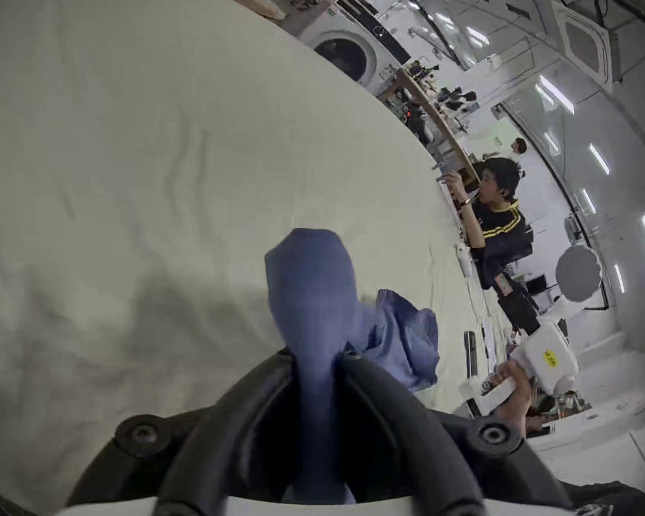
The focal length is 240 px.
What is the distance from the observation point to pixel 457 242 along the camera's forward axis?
31.61 inches

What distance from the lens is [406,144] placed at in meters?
0.861

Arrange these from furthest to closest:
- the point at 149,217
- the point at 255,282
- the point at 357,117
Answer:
the point at 357,117 → the point at 255,282 → the point at 149,217

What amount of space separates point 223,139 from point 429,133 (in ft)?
15.280

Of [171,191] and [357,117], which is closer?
[171,191]

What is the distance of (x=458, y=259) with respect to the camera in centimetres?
78.2

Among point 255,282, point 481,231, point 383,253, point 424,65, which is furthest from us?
point 424,65

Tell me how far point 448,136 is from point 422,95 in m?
0.479

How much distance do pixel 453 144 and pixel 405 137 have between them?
1.133 meters

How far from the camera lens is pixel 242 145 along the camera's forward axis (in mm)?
266

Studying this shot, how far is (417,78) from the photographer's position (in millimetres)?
4893

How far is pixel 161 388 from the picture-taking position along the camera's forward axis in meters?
0.138

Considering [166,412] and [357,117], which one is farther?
[357,117]

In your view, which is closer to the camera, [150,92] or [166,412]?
[166,412]

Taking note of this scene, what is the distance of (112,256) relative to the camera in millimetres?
137

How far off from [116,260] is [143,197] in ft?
0.205

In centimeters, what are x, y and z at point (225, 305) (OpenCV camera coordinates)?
(-8.6, 4.4, 20.0)

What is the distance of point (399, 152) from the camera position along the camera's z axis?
74.3cm

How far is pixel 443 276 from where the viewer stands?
60.5cm

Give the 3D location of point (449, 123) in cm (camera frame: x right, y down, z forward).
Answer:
(241.6, -245.1, 353.5)

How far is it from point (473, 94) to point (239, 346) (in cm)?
499.7

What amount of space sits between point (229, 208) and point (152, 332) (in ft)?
0.470

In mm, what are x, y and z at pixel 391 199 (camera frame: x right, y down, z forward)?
(162, -134, 526)
